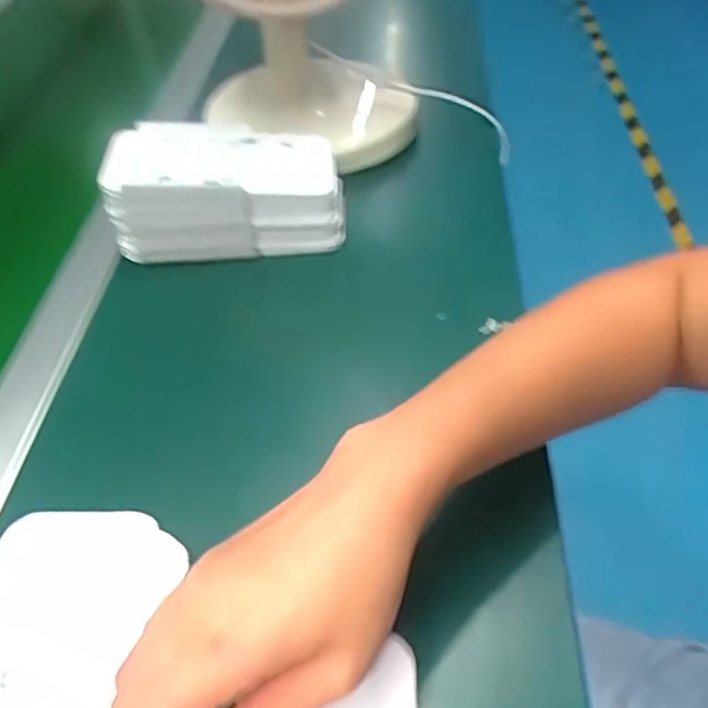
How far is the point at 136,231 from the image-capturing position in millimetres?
500

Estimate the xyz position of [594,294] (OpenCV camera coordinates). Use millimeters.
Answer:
(120, -30, 337)

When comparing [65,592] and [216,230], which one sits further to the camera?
[216,230]

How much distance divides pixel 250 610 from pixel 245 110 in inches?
21.18

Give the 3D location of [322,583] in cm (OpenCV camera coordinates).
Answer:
(-1.0, 7.7, 22.8)

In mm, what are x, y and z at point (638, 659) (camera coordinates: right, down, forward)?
(195, 210, 466)

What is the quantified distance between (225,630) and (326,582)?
3.6 cm

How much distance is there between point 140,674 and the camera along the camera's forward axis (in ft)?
0.750

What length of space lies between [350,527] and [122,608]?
133 mm

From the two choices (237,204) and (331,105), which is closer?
(237,204)

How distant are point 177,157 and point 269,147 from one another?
0.072m

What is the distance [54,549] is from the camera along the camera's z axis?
0.332 metres

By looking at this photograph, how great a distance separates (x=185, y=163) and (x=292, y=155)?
0.083 m

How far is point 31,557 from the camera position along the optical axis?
12.98 inches

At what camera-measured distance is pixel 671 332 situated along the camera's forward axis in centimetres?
32.4

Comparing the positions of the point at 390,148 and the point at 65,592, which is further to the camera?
the point at 390,148

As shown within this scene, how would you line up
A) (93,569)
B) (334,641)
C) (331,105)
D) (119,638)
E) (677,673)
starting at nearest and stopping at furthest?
(334,641), (119,638), (93,569), (677,673), (331,105)

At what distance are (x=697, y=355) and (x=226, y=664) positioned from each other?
0.251m

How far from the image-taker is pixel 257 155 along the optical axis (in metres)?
0.524

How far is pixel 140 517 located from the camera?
349 mm

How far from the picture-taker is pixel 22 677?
28.4 cm

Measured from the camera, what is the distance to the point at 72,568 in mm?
323

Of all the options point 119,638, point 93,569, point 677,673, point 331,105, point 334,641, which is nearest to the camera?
point 334,641
